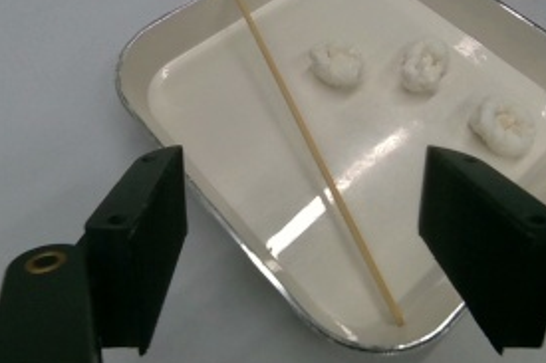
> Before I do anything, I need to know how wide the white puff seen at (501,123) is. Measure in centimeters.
2.3
